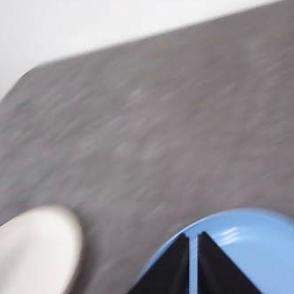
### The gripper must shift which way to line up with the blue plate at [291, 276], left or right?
Right

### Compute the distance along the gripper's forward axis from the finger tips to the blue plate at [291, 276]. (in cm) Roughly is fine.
19 centimetres

